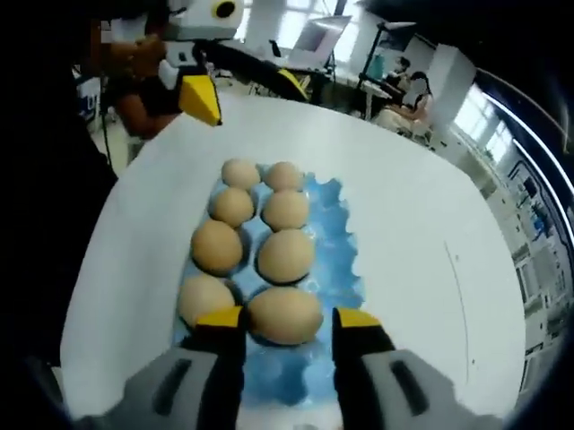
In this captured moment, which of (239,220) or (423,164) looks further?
(423,164)

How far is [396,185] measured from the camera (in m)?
0.32

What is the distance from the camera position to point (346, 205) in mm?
201

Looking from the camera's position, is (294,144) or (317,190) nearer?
(317,190)

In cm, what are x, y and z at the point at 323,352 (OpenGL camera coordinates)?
(2.6, -9.9, -11.6)

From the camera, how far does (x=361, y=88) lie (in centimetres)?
139.5

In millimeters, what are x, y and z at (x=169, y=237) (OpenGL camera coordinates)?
(-127, -17, -169)

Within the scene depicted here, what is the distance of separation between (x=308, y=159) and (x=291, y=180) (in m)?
0.13

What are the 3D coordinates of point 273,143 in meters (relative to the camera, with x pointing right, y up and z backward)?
(-0.026, 0.136, -0.307)

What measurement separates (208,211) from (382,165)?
34.9 cm

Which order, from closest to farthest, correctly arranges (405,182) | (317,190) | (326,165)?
1. (317,190)
2. (326,165)
3. (405,182)

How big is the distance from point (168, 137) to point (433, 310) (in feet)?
1.67

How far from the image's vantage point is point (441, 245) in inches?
9.79

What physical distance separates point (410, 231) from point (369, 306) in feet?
0.49

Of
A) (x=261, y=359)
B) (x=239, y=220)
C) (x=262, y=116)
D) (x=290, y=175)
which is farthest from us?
(x=262, y=116)

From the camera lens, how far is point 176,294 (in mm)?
140

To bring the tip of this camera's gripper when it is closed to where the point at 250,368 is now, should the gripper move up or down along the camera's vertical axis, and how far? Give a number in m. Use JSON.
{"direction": "down", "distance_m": 0.048}

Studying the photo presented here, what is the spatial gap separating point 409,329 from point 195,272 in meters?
0.23

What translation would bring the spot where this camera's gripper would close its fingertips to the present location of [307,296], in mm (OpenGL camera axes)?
(0, 7, 12)

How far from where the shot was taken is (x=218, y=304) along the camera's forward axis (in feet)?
0.34

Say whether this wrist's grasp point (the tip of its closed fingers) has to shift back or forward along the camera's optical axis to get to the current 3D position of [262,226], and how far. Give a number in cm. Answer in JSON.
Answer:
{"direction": "forward", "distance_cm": 3.1}

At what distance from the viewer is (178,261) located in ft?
0.52

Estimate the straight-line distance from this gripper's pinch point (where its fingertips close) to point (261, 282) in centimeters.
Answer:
3.3

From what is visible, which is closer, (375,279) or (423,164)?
(375,279)

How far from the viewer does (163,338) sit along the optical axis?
11.2cm

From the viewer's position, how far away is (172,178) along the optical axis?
21.7 centimetres

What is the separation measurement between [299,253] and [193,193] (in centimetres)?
16.0
